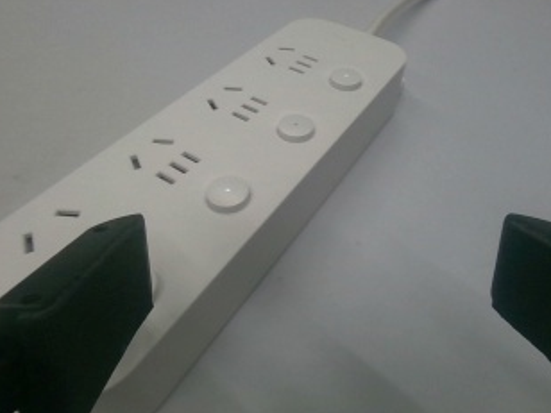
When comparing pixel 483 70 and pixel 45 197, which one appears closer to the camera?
pixel 45 197

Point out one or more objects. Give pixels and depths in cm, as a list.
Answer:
- strip (256,152): 14.4 cm

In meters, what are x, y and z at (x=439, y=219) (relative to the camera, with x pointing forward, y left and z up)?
(0.166, -0.070, -0.005)

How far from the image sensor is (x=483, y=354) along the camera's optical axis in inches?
5.11

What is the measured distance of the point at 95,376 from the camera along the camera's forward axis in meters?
0.067

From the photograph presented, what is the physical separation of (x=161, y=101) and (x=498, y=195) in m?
0.175

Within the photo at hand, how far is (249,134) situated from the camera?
0.150 metres

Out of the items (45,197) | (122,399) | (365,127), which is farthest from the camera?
(365,127)

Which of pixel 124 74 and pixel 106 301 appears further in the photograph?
pixel 124 74

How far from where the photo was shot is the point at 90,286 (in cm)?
6.5

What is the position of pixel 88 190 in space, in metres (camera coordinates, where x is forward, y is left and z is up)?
(0.129, 0.062, 0.005)

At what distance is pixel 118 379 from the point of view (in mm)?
87

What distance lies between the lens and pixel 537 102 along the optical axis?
0.731ft

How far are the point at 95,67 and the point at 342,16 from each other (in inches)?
6.82

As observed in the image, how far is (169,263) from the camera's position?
0.113 meters

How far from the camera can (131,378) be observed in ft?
0.310

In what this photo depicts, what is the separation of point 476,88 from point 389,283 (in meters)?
0.151

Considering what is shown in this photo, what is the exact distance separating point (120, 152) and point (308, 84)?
0.084m
